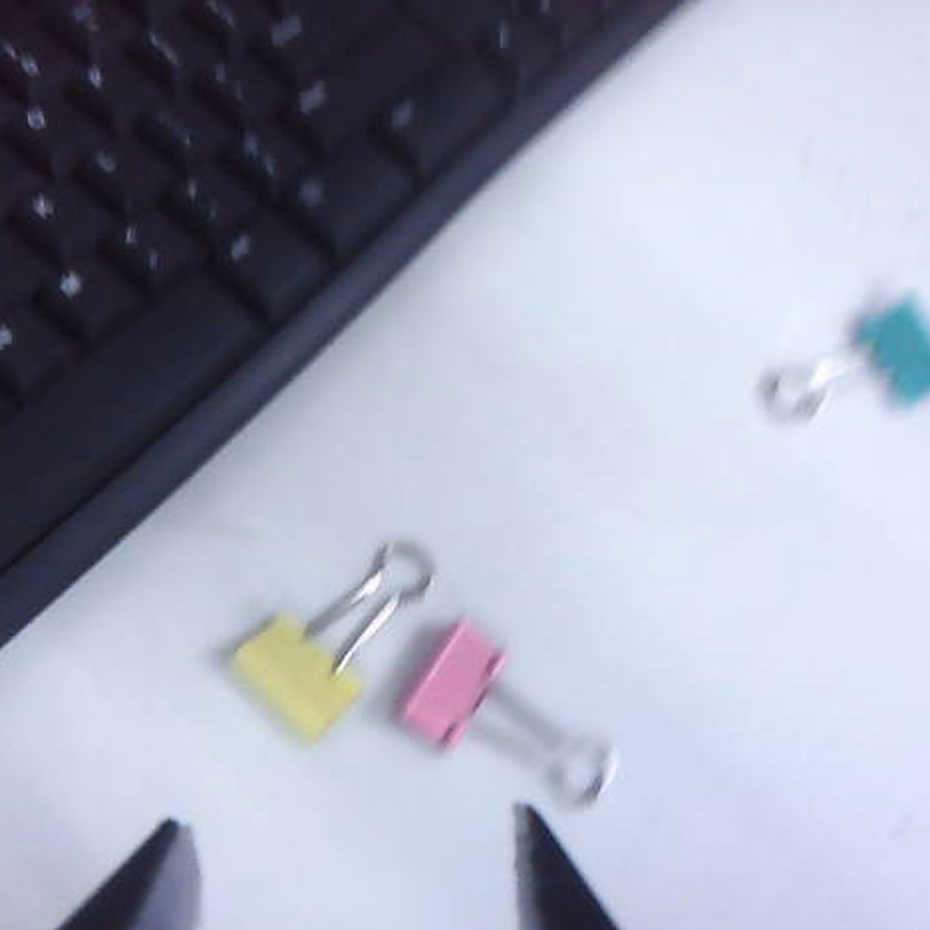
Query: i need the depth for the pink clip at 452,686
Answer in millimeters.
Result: ~196 millimeters
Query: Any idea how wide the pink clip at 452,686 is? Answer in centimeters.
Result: ~1.5 centimeters
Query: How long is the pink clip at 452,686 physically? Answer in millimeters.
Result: ~28 millimeters
